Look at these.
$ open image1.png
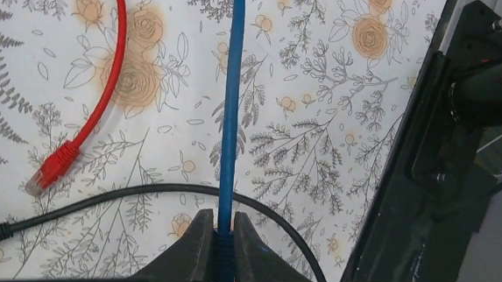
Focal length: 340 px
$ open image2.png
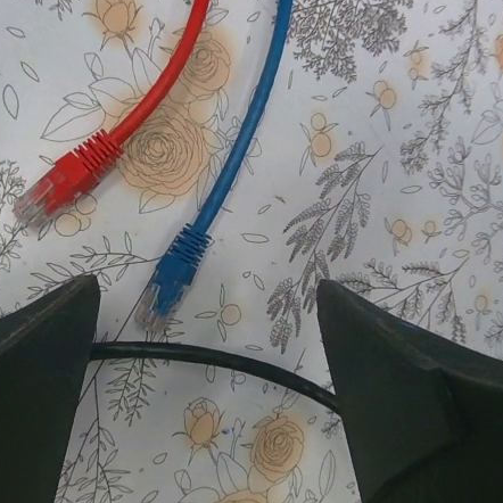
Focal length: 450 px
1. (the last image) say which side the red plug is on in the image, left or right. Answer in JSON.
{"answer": "left"}
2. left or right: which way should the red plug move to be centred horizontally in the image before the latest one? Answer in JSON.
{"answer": "right"}
